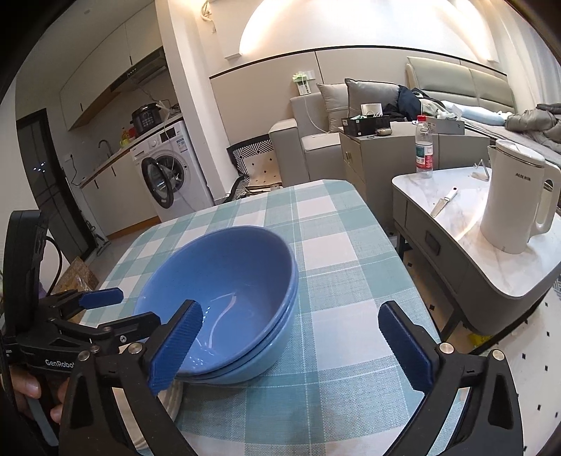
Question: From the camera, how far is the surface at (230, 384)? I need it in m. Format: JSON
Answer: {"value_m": 0.19}

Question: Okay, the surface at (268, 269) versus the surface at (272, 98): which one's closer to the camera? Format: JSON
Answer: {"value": "surface at (268, 269)"}

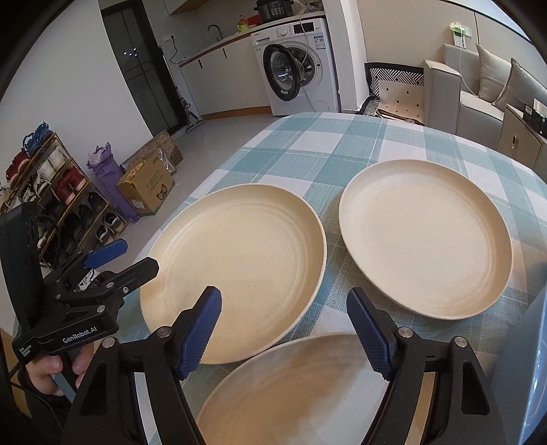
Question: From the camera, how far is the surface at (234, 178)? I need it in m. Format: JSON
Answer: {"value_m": 0.31}

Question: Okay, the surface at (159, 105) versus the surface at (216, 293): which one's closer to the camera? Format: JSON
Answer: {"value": "surface at (216, 293)"}

